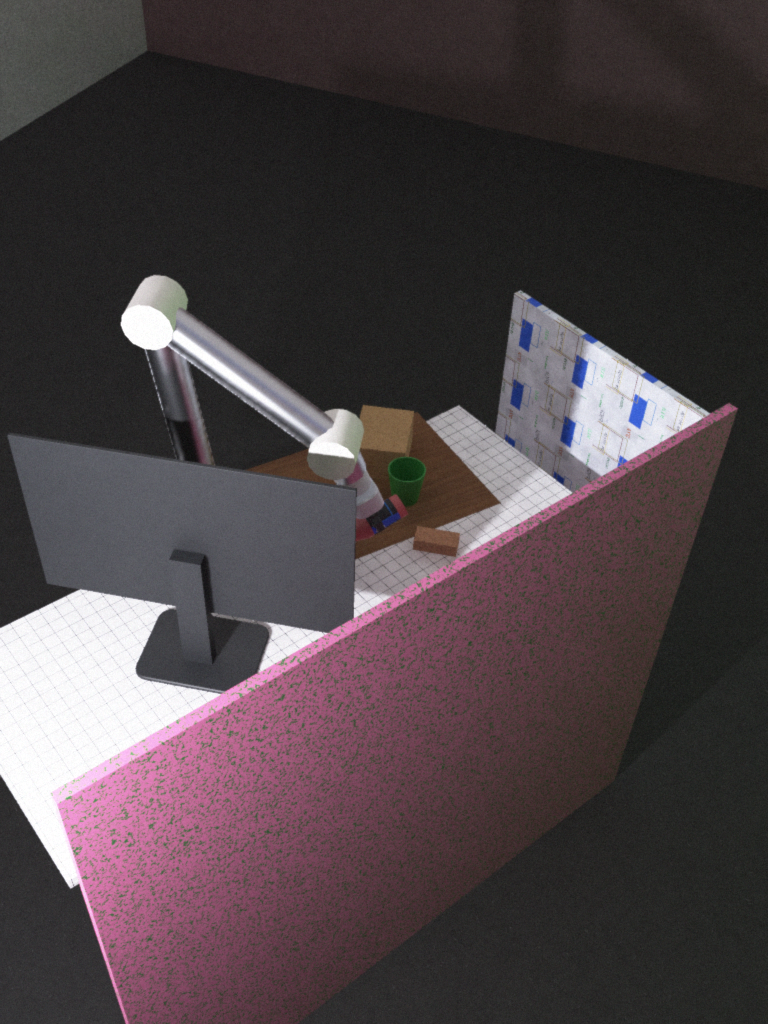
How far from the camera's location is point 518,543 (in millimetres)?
1700

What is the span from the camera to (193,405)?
182.6cm

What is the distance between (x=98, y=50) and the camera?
5.67 meters

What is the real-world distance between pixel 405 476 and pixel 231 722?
1.00m

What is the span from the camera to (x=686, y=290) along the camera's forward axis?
4.46 metres

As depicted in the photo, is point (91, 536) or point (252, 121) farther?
point (252, 121)

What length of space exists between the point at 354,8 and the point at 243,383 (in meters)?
4.33

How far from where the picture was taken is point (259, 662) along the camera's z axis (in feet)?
6.63

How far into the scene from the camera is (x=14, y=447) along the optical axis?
1.75m

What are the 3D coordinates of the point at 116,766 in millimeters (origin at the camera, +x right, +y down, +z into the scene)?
(-336, 320, 1366)

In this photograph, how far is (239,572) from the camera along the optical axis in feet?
6.09

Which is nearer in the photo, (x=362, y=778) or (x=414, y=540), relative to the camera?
(x=362, y=778)

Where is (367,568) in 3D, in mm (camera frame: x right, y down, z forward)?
(-34, 115, 2213)

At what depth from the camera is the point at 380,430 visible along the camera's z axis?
2396 millimetres

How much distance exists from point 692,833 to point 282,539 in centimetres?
148.9

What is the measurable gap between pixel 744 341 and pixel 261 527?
9.834 ft

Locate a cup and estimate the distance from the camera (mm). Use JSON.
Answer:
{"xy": [406, 479], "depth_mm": 2369}

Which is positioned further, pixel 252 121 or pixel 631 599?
pixel 252 121
